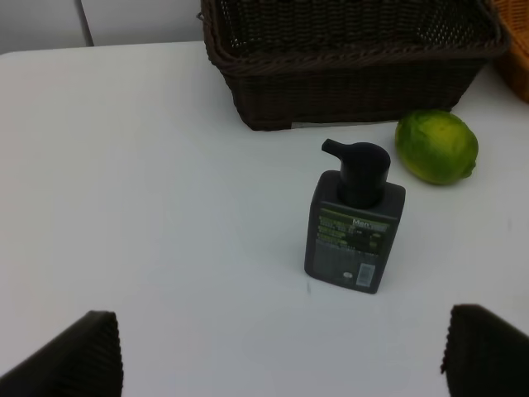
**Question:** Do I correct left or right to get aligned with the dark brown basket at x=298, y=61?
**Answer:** Looks like right.

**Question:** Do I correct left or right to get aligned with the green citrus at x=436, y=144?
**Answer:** Looks like right.

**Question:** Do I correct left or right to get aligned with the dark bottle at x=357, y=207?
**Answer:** Looks like right.

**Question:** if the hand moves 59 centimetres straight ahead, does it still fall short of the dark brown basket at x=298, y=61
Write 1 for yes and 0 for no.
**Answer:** 0

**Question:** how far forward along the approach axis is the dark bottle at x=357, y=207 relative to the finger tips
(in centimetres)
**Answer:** Still 21.4 centimetres.

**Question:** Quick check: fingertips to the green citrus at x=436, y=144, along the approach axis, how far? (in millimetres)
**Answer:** 341 millimetres.

